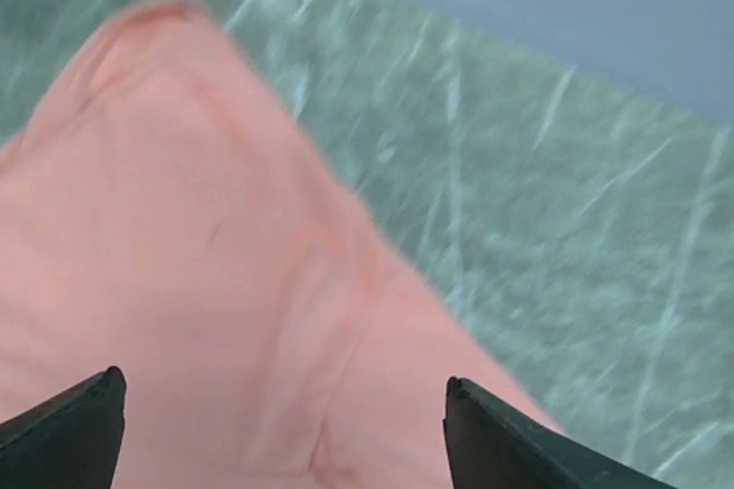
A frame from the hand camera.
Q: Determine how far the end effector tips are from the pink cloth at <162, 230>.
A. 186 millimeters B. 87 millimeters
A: A
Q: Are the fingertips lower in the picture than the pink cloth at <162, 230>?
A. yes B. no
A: A
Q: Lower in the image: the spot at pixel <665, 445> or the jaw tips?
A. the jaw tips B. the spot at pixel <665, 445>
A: B
